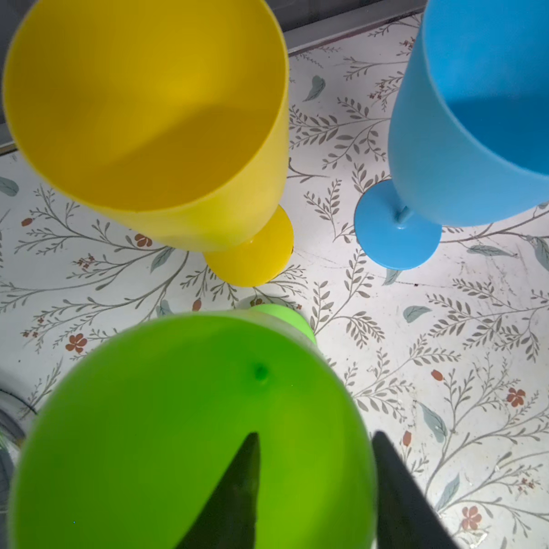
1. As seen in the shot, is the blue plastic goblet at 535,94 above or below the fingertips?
above
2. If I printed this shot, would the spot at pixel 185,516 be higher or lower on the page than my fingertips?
lower
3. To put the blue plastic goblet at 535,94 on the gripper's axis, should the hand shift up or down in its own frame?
up
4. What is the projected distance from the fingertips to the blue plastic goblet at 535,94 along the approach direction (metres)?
0.097
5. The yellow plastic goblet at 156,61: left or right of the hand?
left
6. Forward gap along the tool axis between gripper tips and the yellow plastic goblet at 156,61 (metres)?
0.088
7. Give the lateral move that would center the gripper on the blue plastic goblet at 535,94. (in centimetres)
10.2 right
